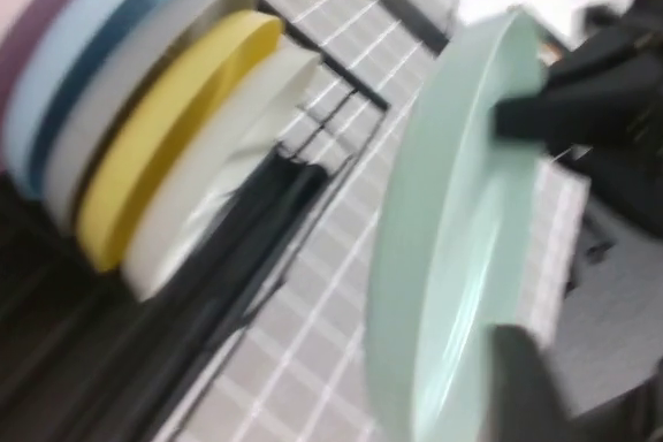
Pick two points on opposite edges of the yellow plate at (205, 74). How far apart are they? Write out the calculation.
Actual size ≈ 16.5 cm
Edge pixels: (82, 247), (254, 11)
Size in the image = √((254 - 82)² + (247 - 11)²) = 292 px
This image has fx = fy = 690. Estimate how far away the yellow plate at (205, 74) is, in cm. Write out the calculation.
Distance = focal length · actual size / size in the image = 690 · 16.5 / 292 = 39.0 cm
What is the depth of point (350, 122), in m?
0.723
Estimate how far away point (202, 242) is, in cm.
49.6
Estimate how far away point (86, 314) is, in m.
0.426
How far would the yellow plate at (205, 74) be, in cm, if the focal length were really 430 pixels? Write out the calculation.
Distance = focal length · actual size / size in the image = 430 · 16.5 / 292 = 24.3 cm
